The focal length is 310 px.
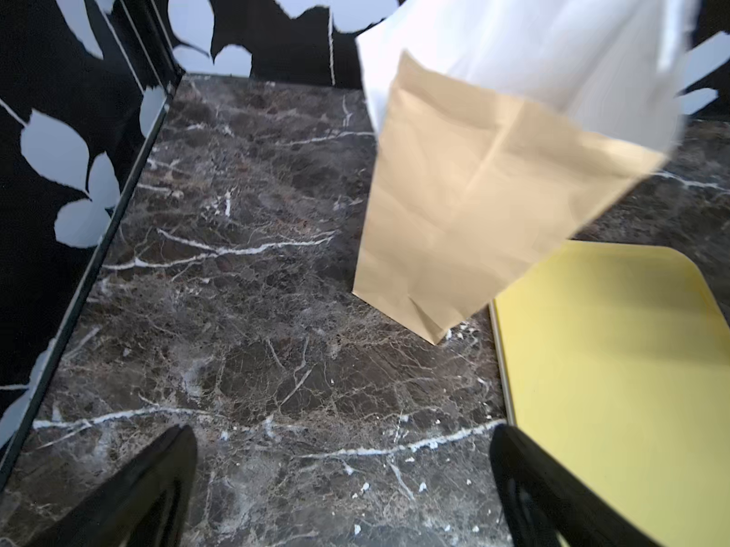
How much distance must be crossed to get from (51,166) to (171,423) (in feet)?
1.03

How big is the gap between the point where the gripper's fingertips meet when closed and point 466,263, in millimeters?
158

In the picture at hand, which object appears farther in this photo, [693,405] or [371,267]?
[693,405]

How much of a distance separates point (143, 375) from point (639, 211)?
0.66 metres

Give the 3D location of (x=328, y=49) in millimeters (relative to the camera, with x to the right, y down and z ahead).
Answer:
(-63, -354, 507)

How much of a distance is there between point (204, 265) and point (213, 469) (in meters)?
0.21

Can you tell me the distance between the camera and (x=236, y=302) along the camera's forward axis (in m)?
0.35

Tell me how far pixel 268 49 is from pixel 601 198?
1.829 ft

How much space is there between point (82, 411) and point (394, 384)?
1.035ft

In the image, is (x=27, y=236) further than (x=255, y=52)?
No

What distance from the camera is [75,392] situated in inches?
11.54

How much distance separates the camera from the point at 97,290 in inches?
13.25

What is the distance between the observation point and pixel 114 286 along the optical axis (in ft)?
1.12

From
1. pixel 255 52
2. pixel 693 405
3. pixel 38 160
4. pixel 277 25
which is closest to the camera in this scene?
pixel 38 160

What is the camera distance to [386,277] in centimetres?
29.4

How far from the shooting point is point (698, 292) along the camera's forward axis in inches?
16.15

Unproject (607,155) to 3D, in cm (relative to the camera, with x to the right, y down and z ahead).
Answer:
(9.6, -4.4, 12.8)

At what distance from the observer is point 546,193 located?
15.4 cm

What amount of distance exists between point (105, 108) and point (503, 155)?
53.1 centimetres

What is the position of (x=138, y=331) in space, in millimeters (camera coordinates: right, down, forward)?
(-252, 60, 324)

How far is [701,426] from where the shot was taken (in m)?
0.34

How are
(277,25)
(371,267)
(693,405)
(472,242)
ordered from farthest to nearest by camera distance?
(277,25) → (693,405) → (371,267) → (472,242)

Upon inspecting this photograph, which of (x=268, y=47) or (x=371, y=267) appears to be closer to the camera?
(x=371, y=267)

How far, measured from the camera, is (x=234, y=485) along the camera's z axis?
28.0 centimetres

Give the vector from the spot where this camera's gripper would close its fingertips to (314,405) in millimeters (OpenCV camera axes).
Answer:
(-46, 78, 219)

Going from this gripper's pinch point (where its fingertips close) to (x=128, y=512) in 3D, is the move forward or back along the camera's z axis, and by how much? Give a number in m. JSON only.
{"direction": "back", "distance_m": 0.033}

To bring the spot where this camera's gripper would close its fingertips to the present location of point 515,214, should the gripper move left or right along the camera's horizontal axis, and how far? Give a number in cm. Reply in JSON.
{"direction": "right", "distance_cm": 8.8}
